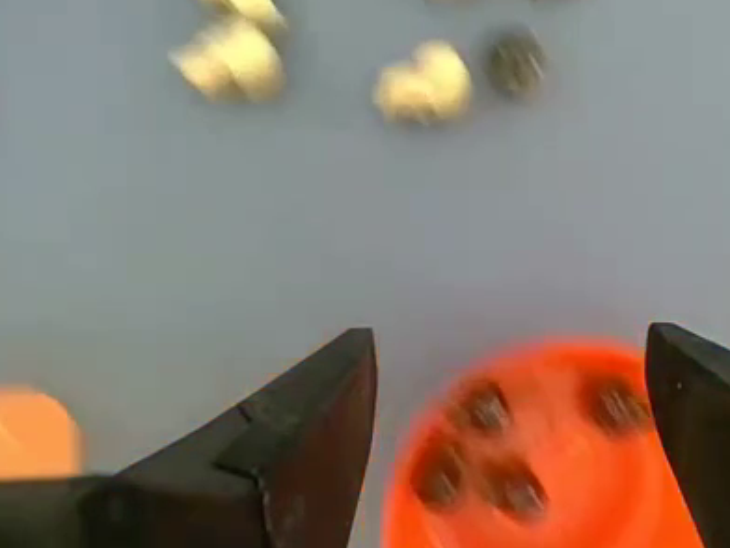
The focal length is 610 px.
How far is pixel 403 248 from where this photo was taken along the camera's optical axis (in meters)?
0.227

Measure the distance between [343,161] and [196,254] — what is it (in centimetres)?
6.3

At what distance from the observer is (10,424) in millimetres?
225

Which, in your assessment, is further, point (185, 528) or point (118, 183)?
point (118, 183)

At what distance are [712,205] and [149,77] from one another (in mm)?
218

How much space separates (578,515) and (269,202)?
0.545 feet

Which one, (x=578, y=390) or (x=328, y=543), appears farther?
(x=578, y=390)

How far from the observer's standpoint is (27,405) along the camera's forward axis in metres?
0.230

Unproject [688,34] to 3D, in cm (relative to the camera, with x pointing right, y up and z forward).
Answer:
(12.6, 9.4, 21.9)

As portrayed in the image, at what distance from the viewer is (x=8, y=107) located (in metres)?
0.232

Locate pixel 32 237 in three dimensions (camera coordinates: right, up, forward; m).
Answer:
(-0.117, 0.013, 0.233)

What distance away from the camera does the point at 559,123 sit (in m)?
0.223

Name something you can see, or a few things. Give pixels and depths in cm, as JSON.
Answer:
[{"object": "little red bowl", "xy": [533, 457], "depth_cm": 22.4}]

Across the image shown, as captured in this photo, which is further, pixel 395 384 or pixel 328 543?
pixel 395 384

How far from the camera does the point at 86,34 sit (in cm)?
23.0

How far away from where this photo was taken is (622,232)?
8.76 inches

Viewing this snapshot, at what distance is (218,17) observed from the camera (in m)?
0.228

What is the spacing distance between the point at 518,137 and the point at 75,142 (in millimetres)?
161
